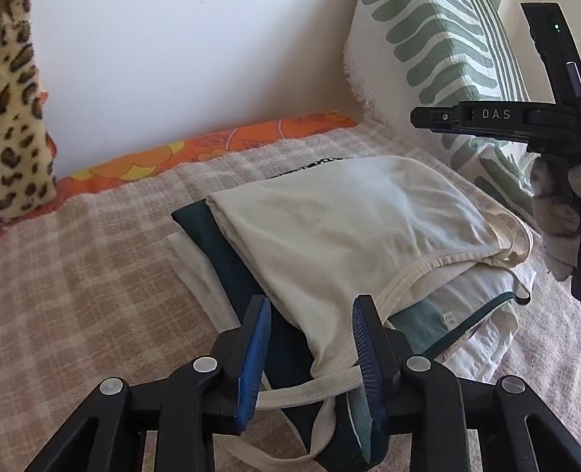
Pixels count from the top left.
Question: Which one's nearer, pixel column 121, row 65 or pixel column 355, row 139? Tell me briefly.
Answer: Pixel column 121, row 65 is closer to the camera.

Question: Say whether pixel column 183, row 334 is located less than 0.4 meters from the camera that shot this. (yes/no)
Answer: yes

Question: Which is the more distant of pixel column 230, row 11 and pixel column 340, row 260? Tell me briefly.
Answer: That would be pixel column 230, row 11.

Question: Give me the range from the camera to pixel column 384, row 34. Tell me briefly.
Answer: Around 0.439 meters.

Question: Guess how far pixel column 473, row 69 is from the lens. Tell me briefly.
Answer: Around 0.420 meters.

